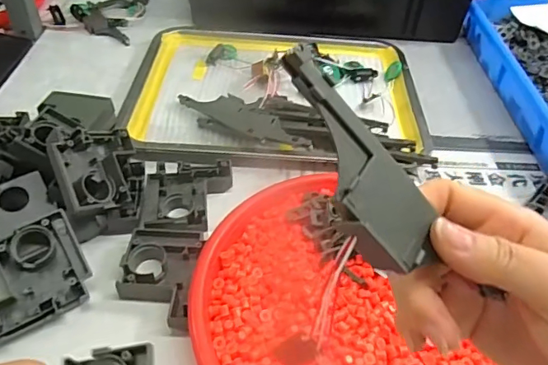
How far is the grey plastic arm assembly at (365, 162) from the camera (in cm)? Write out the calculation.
Edge pixels: (281, 57), (435, 262)
Physical size: about 9.4 cm
Size in pixels = sqrt((435 - 281)^2 + (262 - 57)^2) = 256 px
Focal length: about 470 px
Distance from the camera = focal length * physical size / size in pixels = 470 * 9.4 / 256 = 17.3 cm
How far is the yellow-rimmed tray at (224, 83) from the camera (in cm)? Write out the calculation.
Edge pixels: (120, 109), (426, 127)
Physical size: about 37.9 cm
Size in pixels = sqrt((426 - 120)^2 + (127 - 109)^2) = 307 px
Distance from the camera = focal length * physical size / size in pixels = 470 * 37.9 / 307 = 58.0 cm
